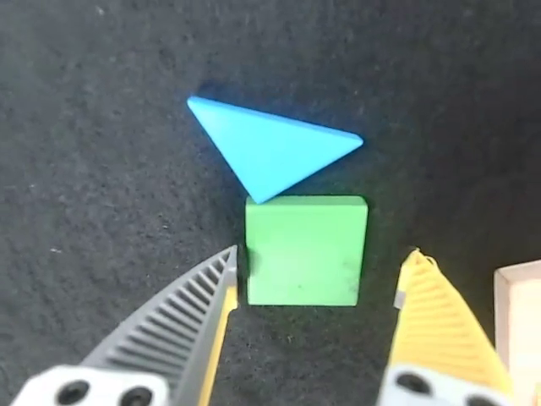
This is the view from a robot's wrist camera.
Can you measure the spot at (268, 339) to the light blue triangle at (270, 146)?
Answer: 6.6 centimetres
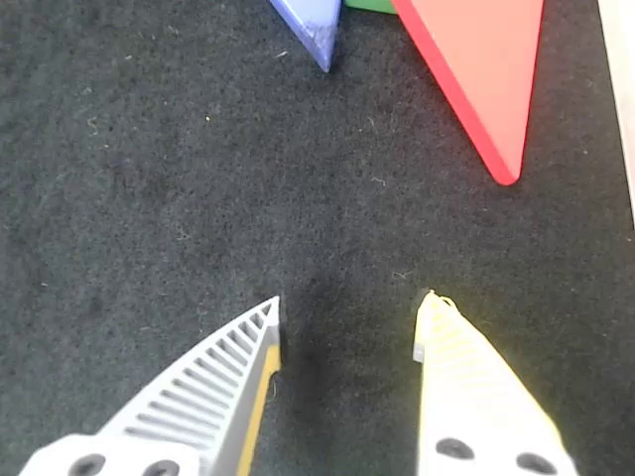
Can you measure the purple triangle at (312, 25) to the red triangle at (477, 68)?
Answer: 5.1 centimetres
